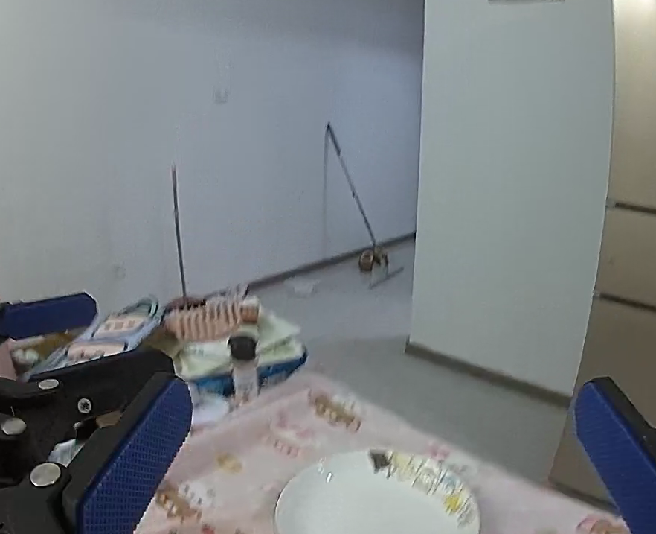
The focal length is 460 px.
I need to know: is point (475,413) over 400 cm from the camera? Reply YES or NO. NO
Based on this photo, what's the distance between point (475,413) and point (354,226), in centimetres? 209.7 cm
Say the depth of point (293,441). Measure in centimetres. 56.8 cm
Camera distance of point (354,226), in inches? 140.8 in
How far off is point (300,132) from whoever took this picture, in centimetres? 302.1 cm
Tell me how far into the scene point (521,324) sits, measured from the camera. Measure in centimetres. 180.0 cm
